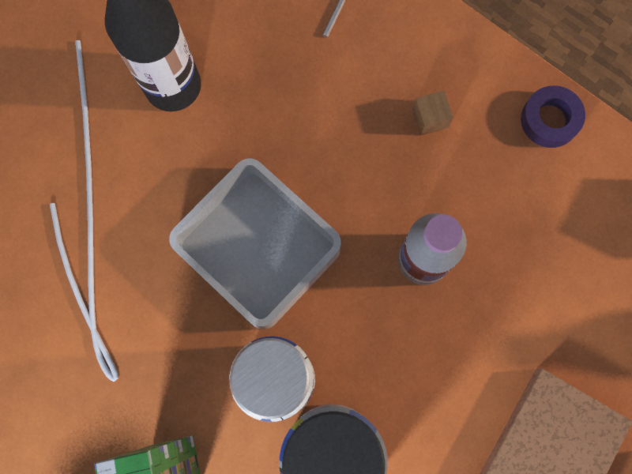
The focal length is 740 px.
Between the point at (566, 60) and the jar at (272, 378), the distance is 131.5 cm.
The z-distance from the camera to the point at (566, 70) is 163.7 cm.
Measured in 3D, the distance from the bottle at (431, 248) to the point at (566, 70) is 119.3 cm.
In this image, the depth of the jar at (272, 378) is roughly 58.4 cm.
